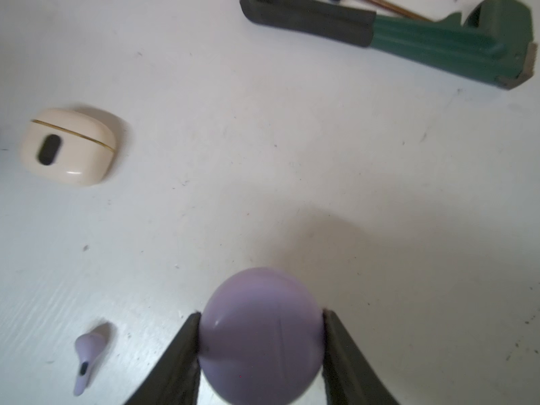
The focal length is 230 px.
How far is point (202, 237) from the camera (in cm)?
15.5
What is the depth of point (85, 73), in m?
0.176
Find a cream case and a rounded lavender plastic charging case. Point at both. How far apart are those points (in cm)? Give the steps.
Cream case: pixel (69, 146), depth ≈ 14.1 cm
Rounded lavender plastic charging case: pixel (262, 324), depth ≈ 8.1 cm
Offset in the image plane ≈ 14.0 cm
Depth offset = 14.1 − 8.1 = 6.0 cm
Total distance = √(offset in the image plane² + depth offset²) = √(14.0² + 6.0²) = 15.2 cm
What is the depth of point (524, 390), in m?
0.142
